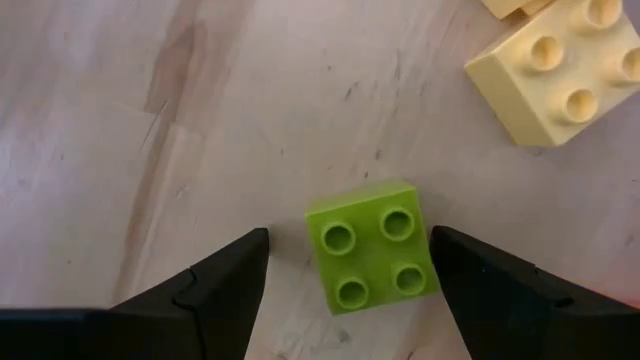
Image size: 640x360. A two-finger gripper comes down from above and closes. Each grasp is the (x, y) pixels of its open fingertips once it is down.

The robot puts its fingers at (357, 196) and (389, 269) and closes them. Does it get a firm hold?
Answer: No

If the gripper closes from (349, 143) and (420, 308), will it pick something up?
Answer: Yes

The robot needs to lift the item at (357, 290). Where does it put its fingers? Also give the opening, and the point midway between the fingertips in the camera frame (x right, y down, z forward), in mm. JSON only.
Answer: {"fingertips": [[283, 258], [449, 214]], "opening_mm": 53, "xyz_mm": [13, 16, 99]}

